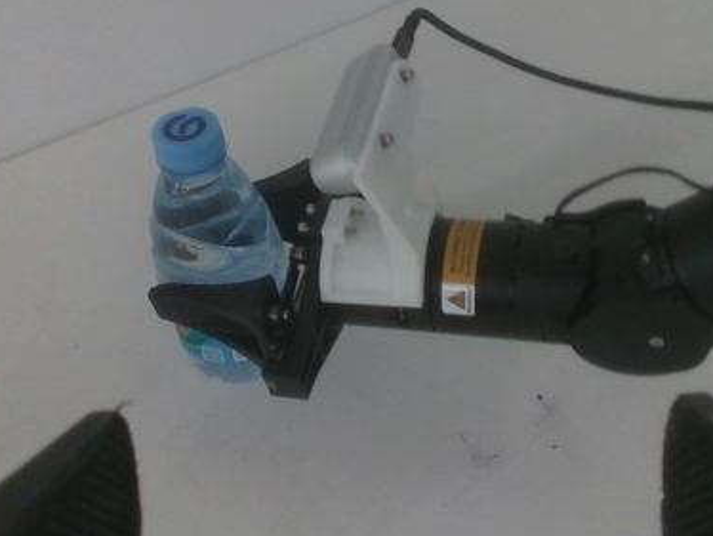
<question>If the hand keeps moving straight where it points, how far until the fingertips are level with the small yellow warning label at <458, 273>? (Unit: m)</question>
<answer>0.245 m.</answer>
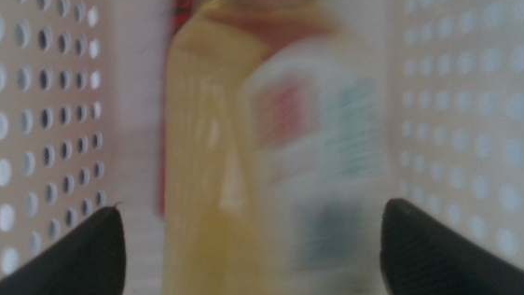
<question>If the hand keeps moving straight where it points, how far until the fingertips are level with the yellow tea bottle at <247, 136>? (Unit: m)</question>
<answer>0.029 m.</answer>
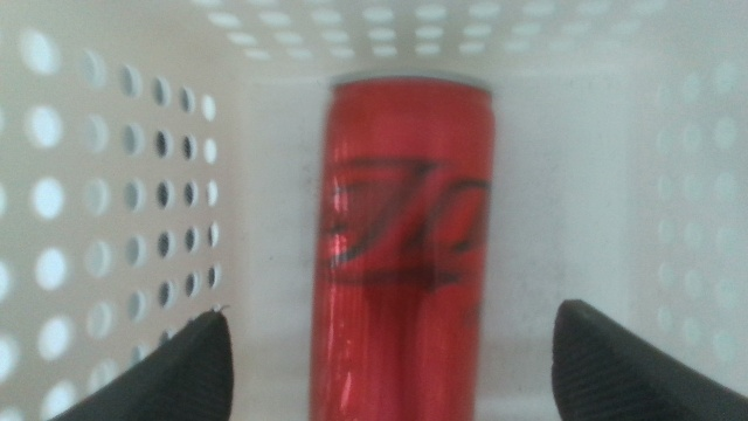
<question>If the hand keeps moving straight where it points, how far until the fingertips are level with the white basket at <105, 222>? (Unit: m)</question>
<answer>0.026 m.</answer>
